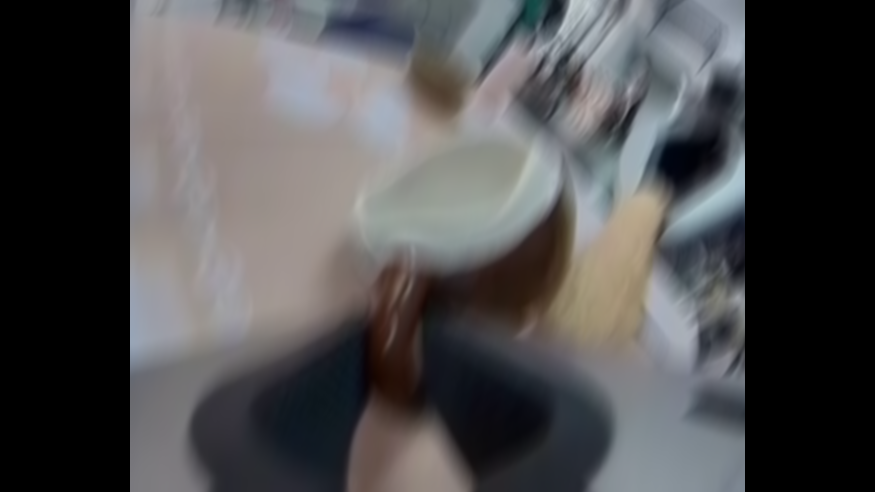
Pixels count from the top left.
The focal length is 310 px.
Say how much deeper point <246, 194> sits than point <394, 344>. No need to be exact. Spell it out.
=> four centimetres
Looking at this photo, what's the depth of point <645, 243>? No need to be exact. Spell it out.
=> thirteen centimetres
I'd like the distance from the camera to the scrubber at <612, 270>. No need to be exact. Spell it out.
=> twelve centimetres
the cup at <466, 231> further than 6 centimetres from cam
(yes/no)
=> yes
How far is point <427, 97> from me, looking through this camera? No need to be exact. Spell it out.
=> thirty-six centimetres
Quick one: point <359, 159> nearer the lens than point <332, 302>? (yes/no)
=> no
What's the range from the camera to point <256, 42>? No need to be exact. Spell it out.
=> twenty-two centimetres
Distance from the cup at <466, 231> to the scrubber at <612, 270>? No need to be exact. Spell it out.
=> six centimetres
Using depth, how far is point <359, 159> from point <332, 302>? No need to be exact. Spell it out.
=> twelve centimetres
